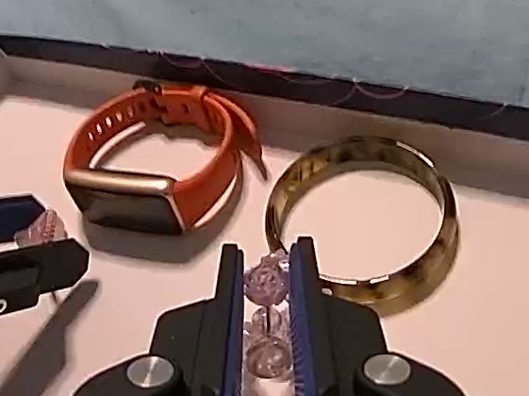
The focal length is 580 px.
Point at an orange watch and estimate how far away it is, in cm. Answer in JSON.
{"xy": [108, 196], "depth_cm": 19.2}
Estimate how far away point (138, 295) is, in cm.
18.5
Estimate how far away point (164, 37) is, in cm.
42.1
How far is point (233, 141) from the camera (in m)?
0.203
